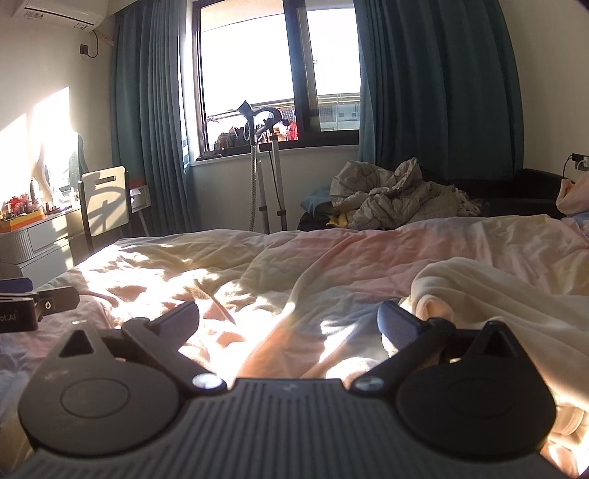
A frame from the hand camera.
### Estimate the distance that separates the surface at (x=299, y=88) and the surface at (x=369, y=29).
65.0 centimetres.

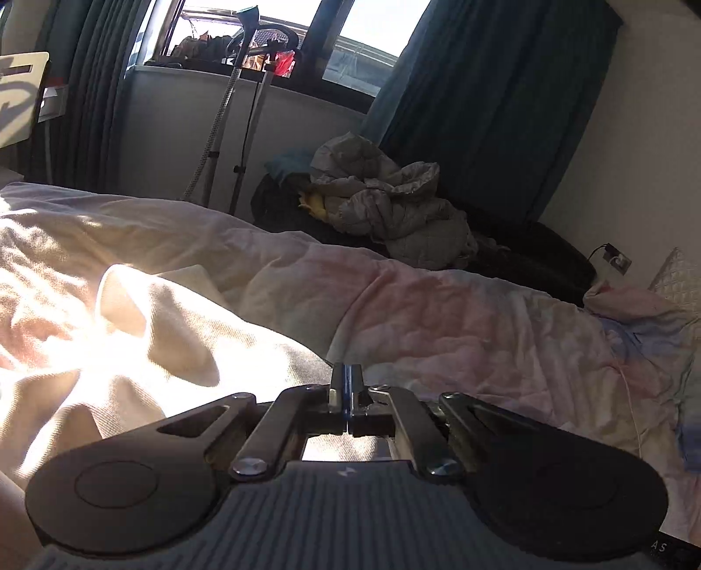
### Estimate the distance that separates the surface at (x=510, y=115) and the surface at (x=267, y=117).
124.8 centimetres.

